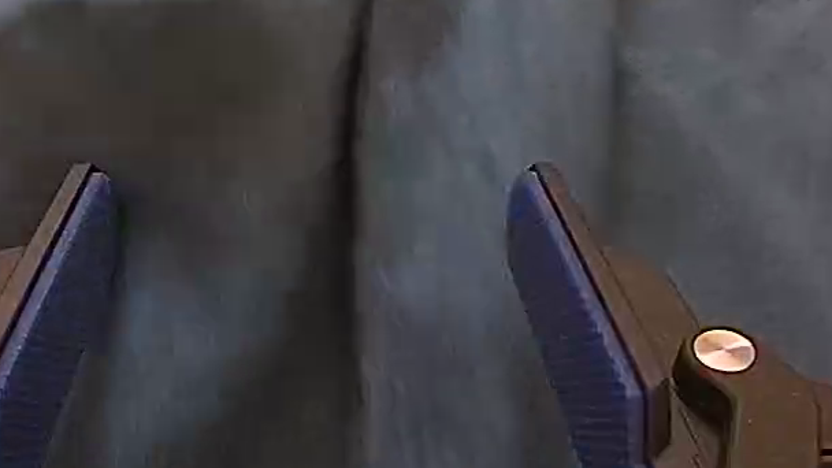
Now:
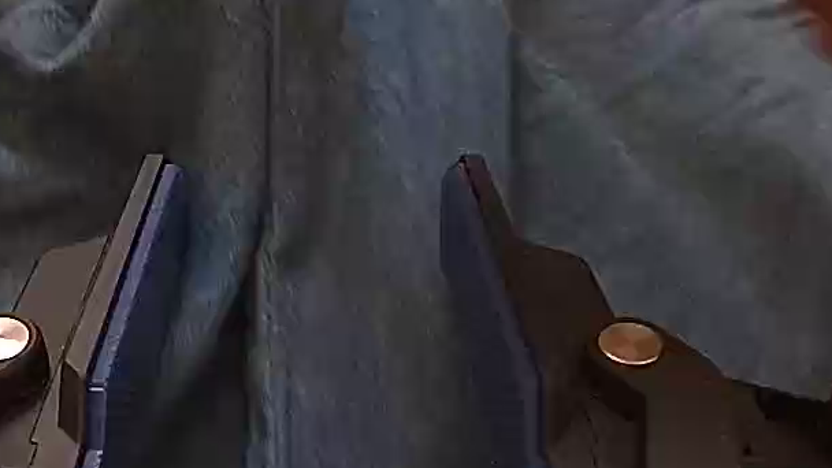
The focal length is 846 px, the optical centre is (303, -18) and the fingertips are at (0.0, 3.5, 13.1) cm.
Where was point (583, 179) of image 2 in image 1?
[677, 177]
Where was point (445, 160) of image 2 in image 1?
[522, 167]
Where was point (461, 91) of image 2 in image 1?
[560, 91]
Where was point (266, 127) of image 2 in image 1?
[366, 133]
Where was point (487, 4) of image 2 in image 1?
[590, 5]
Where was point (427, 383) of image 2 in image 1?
[518, 379]
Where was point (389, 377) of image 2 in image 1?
[482, 371]
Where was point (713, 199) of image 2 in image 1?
[805, 194]
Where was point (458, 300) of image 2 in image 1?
[529, 304]
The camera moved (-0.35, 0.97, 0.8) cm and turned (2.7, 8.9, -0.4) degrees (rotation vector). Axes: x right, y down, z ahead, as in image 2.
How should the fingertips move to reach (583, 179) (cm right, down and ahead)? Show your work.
Same point in image 1: (677, 177)
Lens distortion: too large to triangulate
Depth by eye: about 15.3 cm
Right of the camera: about 5.4 cm
Down from the camera: about 3.8 cm
Offset = (right, down, depth) - fingertips = (5.4, 3.8, 15.3) - (0.0, 3.5, 13.1) = (5.4, 0.3, 2.2) cm
Would the fingertips close on that exact spot? no
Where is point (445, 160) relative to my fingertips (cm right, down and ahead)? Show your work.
Same point in image 1: (522, 167)
Lens distortion: too large to triangulate
Depth by eye: about 13.9 cm
Right of the camera = (x - centre x) * depth / focal length = (445 - 303) * 13.9 / 846 = 2.3 cm
Down from the camera = (y - centre y) * depth / focal length = (160 - (-18)) * 13.9 / 846 = 2.9 cm
Offset = (right, down, depth) - fingertips = (2.3, 2.9, 13.9) - (0.0, 3.5, 13.1) = (2.3, -0.6, 0.8) cm
Would the fingertips close on that exact spot? maybe
